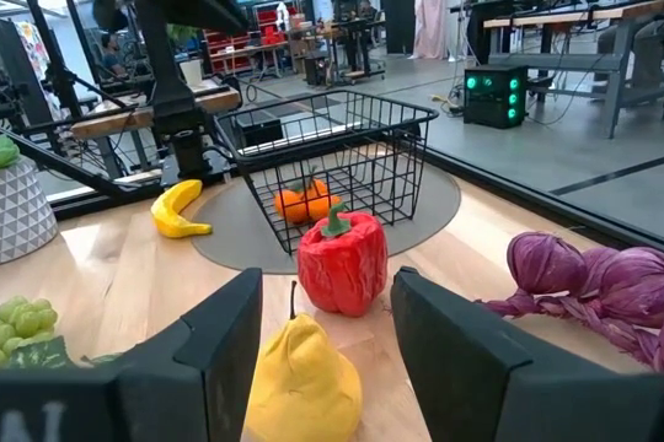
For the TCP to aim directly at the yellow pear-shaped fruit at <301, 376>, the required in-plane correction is 0.7 cm to the left and 9.7 cm down.
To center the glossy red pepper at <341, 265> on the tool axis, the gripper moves 2.5 cm to the right and 8.7 cm down.
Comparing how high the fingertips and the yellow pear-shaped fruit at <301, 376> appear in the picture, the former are higher.
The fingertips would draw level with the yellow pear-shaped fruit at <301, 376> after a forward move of 7.3 cm.
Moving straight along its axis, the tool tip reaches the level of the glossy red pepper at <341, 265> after 18.3 cm.
